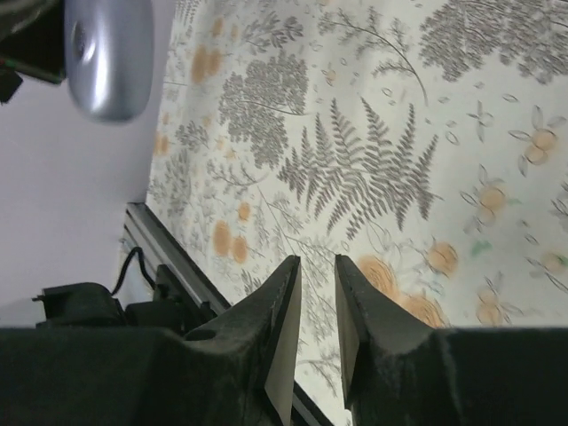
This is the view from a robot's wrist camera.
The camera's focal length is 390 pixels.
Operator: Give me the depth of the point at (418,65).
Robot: About 228 millimetres.
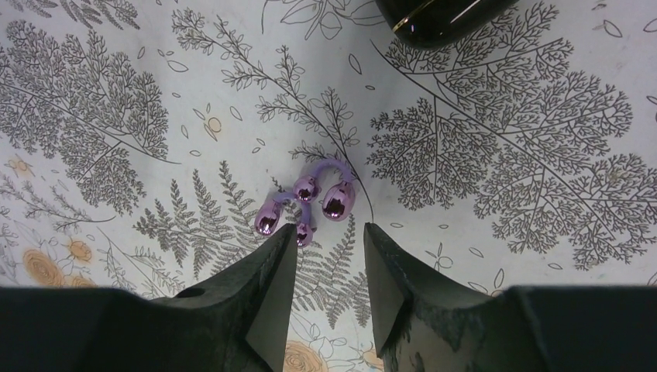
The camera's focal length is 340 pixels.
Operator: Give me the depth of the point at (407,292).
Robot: About 74 millimetres.
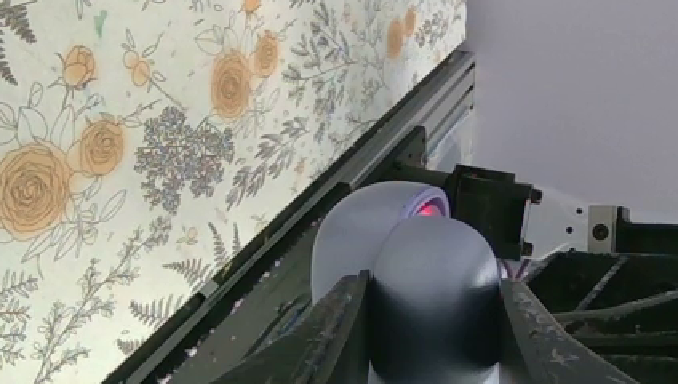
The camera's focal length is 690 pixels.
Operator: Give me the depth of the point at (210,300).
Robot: About 447 millimetres.
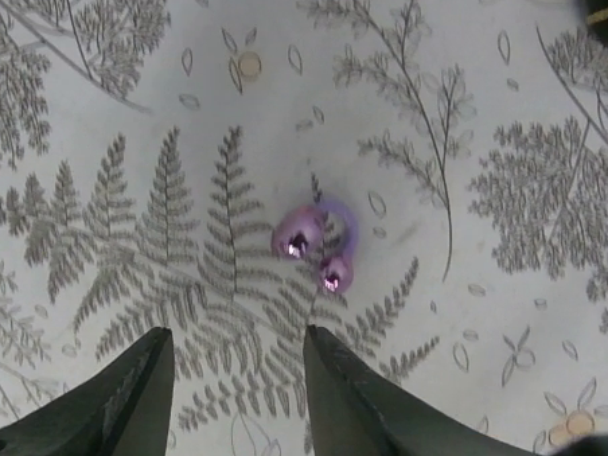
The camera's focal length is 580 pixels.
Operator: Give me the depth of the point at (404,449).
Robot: About 72 millimetres.
